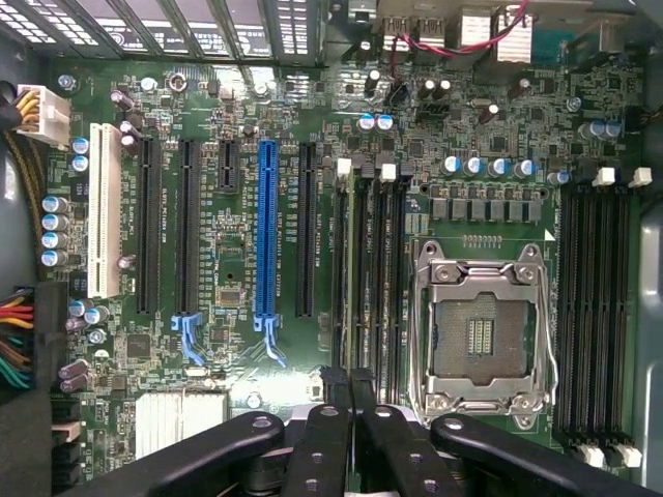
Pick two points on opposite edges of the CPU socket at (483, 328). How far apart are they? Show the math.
Physical size ≈ 8.3 cm
Edge pixels: (481, 413), (486, 261)
Size in pixels = √((486 - 481)² + (413 - 261)²) = 152 px
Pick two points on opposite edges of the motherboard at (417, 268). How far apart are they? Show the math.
Physical size ≈ 32.1 cm
Edge pixels: (48, 270), (635, 267)
Size in pixels = √((635 - 48)² + (270 - 267)²) = 587 px
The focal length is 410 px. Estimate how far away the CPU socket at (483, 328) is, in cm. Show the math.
Distance = focal length × physical size / size in pixels = 410 × 8.3 / 152 = 22.4 cm
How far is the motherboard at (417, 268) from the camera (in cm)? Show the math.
Distance = focal length × physical size / size in pixels = 410 × 32.1 / 587 = 22.4 cm
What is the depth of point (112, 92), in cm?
21.3
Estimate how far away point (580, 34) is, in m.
0.212
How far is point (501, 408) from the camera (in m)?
0.221
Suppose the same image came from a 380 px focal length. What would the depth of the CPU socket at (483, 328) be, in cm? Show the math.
Distance = focal length × physical size / size in pixels = 380 × 8.3 / 152 = 20.8 cm
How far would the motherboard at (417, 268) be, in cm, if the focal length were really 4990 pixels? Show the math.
Distance = focal length × physical size / size in pixels = 4990 × 32.1 / 587 = 272.9 cm
